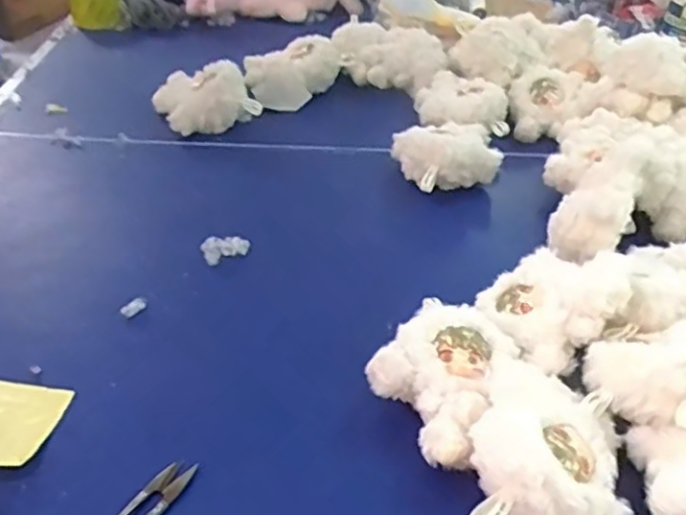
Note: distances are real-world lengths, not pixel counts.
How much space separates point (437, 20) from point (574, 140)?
466mm

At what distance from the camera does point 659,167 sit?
0.700m

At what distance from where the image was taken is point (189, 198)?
2.525 ft

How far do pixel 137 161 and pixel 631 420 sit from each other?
2.028 ft

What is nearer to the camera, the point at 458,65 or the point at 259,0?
the point at 458,65

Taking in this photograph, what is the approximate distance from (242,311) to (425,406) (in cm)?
23.4

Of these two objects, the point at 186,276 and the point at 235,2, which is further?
the point at 235,2

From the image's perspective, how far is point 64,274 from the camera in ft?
2.087

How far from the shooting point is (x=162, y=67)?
113.7 cm

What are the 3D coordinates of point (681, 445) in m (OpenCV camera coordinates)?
(0.238, 0.132, 0.469)

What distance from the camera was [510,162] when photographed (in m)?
0.870

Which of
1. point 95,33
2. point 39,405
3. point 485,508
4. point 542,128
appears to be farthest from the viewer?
point 95,33

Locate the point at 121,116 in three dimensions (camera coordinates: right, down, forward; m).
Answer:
(-0.340, -0.216, 1.029)

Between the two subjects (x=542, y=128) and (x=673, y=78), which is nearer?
(x=673, y=78)

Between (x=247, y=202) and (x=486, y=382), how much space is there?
409mm

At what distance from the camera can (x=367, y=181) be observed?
824 mm

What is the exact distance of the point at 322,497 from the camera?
1.614 ft

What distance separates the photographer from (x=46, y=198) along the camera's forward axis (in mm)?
773

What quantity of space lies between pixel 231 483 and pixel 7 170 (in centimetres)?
50.9

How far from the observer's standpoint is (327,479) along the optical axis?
0.506 m

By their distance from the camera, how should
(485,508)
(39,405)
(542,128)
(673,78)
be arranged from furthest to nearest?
(542,128) > (673,78) > (39,405) > (485,508)

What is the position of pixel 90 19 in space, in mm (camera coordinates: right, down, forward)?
(-424, -399, 1130)

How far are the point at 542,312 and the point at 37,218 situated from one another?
538 mm
